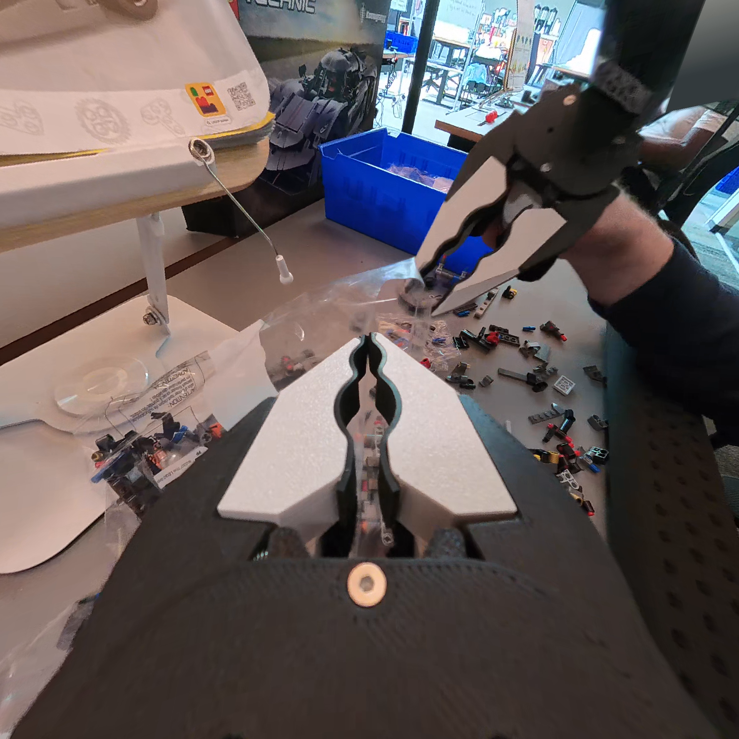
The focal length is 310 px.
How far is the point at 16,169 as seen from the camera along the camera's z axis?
122 millimetres

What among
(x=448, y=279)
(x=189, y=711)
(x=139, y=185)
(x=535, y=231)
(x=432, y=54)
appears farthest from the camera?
(x=432, y=54)

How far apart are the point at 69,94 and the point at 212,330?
20.1 cm

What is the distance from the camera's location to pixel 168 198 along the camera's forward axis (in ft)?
0.585

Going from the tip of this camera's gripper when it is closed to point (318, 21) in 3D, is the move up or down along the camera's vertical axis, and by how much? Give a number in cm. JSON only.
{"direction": "up", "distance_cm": 42.4}

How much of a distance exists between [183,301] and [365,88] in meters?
0.495

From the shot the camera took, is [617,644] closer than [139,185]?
Yes

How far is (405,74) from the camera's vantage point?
11.708 ft

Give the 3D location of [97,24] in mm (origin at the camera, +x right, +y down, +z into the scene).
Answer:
(-131, -166, 149)

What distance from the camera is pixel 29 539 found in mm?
189

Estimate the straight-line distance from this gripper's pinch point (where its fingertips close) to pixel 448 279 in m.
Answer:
0.318

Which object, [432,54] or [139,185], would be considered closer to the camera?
[139,185]

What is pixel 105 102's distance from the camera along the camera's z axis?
0.489 feet

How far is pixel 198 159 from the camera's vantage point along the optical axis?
17.1 cm

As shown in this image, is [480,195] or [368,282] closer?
[368,282]

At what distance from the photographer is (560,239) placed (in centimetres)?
19.9

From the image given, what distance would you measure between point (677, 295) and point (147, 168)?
416mm

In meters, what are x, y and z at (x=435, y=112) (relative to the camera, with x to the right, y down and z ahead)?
(0.950, -3.683, 4.438)

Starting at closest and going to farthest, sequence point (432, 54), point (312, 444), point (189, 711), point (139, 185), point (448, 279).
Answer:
point (189, 711) → point (312, 444) → point (139, 185) → point (448, 279) → point (432, 54)

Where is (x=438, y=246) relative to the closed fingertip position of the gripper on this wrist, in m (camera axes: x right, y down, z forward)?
(0.048, -0.070, 0.065)

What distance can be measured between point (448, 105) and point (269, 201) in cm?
604.5

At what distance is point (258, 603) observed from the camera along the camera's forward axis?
4.7 centimetres

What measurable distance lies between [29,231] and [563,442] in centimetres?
40.1

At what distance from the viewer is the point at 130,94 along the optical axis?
15.7 cm

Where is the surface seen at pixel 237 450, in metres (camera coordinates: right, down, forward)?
(-0.033, 0.020, 0.077)

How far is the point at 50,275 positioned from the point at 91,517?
295mm

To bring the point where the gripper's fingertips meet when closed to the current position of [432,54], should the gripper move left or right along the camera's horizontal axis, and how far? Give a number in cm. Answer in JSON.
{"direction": "right", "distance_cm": 96.2}
